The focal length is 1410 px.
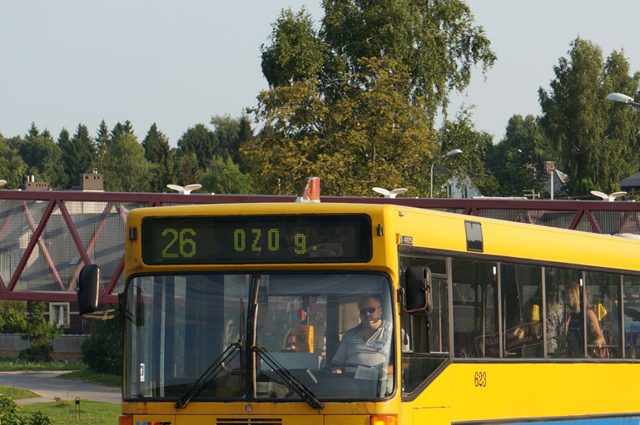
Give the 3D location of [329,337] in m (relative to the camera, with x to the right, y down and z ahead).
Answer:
(0.08, 0.96, 10.84)

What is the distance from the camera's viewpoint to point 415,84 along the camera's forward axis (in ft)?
222

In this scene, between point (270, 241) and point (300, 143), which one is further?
point (300, 143)

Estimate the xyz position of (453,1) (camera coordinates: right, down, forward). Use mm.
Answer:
(6431, -10142, 68218)

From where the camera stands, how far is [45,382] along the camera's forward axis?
234 ft

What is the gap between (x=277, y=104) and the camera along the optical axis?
61.8m

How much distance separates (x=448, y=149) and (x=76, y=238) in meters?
23.5

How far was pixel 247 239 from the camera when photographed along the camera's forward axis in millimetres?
11316

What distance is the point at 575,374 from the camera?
14.2 metres

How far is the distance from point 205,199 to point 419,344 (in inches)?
1154

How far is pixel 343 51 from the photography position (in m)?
66.7

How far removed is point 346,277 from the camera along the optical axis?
36.3 ft

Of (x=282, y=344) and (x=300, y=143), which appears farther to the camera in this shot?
(x=300, y=143)

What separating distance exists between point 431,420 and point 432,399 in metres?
0.17

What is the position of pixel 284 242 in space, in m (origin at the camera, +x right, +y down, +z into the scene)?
(-0.28, 0.24, 11.25)

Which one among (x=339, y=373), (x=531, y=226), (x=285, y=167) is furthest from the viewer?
(x=285, y=167)

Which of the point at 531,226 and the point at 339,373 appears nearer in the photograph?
the point at 339,373

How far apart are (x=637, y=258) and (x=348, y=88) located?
49.8m

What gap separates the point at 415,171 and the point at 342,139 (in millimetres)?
4806

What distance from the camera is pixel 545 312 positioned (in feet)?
45.0

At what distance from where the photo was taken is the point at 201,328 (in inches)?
437

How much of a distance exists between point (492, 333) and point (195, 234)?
295 cm

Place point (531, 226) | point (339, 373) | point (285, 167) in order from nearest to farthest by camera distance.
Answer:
point (339, 373), point (531, 226), point (285, 167)
